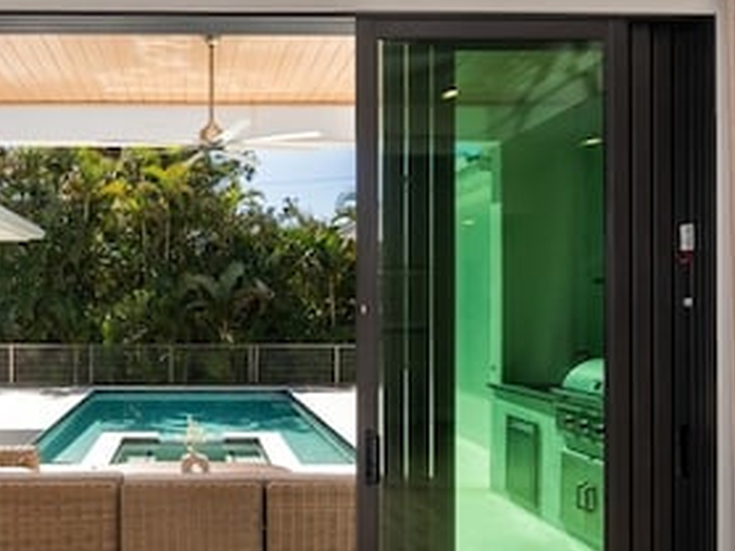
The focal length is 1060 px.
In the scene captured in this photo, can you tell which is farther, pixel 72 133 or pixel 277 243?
pixel 277 243

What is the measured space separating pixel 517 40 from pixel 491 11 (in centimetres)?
14

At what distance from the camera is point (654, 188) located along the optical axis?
13.1 ft

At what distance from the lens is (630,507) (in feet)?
12.9

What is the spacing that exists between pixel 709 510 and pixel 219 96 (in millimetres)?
4424

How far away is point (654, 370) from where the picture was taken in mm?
3958

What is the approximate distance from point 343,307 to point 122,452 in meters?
6.65

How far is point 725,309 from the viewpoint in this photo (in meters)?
3.89

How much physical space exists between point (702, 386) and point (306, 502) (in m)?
1.64

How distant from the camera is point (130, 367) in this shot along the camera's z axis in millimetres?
13774

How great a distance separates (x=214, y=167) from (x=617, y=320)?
12319mm

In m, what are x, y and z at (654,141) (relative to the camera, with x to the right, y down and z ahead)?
(0.99, -0.47, 4.02)

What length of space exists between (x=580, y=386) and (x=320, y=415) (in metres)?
7.34

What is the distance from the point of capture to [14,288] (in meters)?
14.9

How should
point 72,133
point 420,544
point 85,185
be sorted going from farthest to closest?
point 85,185
point 72,133
point 420,544

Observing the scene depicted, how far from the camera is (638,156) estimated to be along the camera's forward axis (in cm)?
398

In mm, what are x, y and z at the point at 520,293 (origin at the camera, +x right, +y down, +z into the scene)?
(525, 68, 3909)

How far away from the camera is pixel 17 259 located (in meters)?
14.9

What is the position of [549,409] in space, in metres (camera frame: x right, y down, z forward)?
(0.63, 0.48, 3.94)

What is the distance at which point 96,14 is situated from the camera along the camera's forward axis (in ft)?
11.9

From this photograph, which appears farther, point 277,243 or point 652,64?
point 277,243

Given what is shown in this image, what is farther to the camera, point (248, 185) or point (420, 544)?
point (248, 185)

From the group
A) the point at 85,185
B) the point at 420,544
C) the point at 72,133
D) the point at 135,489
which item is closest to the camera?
the point at 420,544
